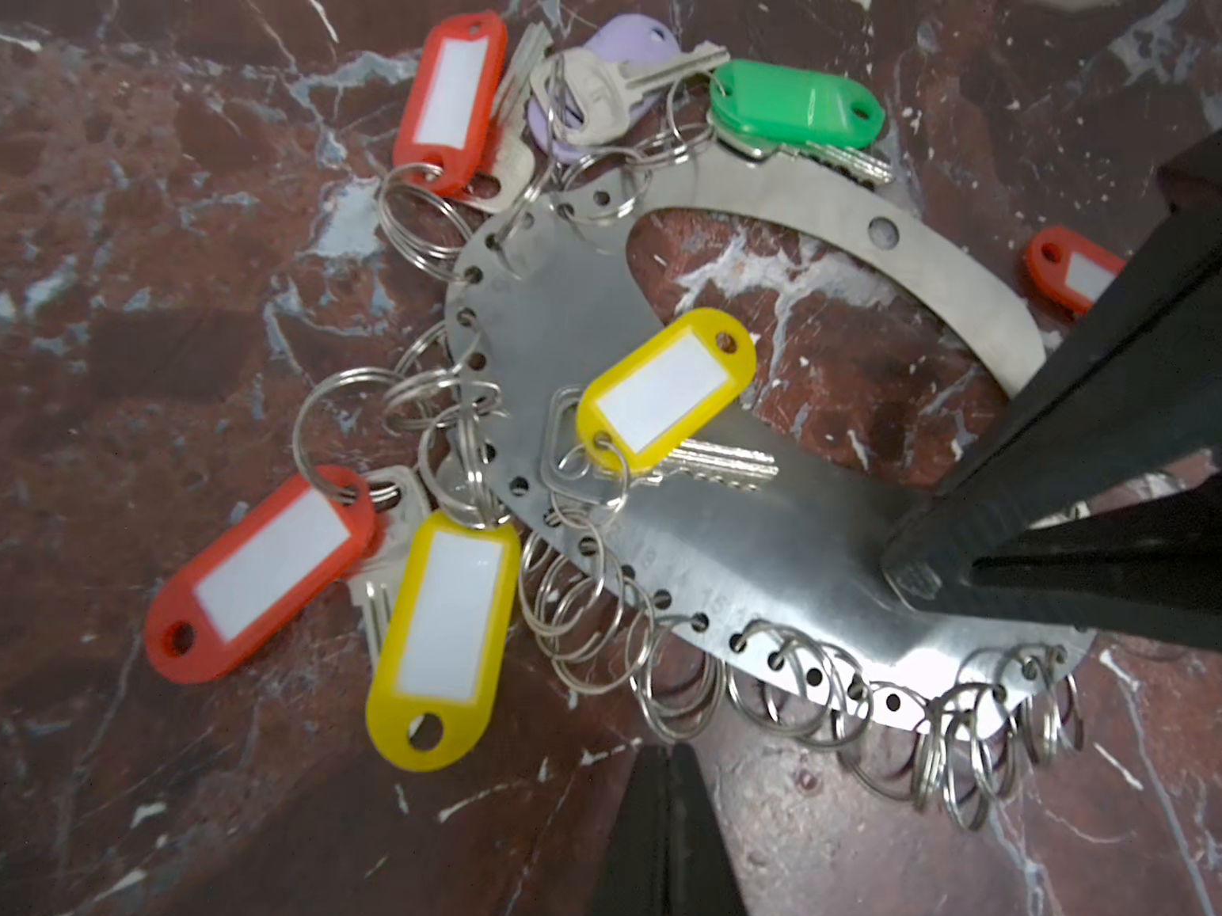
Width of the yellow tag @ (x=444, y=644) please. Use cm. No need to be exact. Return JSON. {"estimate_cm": 2}
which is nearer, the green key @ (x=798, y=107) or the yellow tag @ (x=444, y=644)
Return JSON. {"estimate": "yellow tag"}
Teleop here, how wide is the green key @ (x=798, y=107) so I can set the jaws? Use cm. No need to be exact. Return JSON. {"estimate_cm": 2}
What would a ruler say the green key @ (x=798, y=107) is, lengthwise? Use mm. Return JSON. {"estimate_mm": 49}
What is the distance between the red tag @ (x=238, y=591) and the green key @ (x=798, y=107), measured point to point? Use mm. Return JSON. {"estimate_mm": 168}
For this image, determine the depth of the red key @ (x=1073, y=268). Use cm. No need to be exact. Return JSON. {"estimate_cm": 15}
